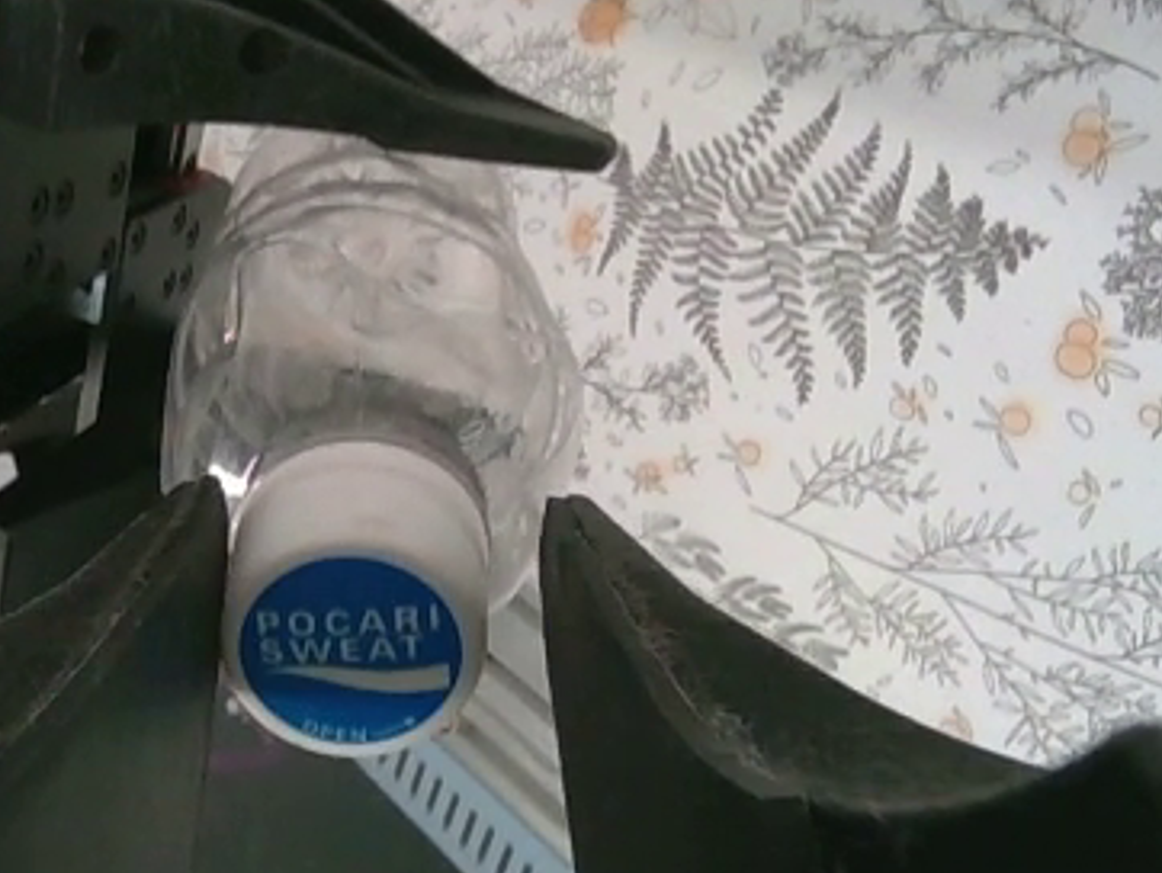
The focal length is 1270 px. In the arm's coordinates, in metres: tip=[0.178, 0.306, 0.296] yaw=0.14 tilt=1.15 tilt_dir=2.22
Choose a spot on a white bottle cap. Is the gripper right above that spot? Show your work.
White bottle cap: at (361, 572)
Spot straight below the gripper: (1160, 463)
Offset right in the picture ≈ 0.016 m (measured in the arm's xy plane; from this camera angle, the point appears left of the landing spot)
Offset up in the picture ≈ -0.004 m
Picture right, in the arm's axes = (cos(yaw), sin(yaw)) = (cos(0.14), sin(0.14)) = (0.990, 0.140)
Picture up, in the arm's axes = (-sin(yaw), cos(yaw)) = (-0.140, 0.990)
Move = offset right * picture right + offset up * picture up = 0.016 * (0.990, 0.140) + (-0.004) * (-0.140, 0.990) = (0.016, -0.002) m
Target = tip + move = (0.178, 0.306) + (0.016, -0.002) = (0.194, 0.304) m
Length of the move = sqrt(0.016^2 + (-0.002)^2) = 0.016 m
Lined up (within 0.02 m)? 0.016 < 0.02, so yes
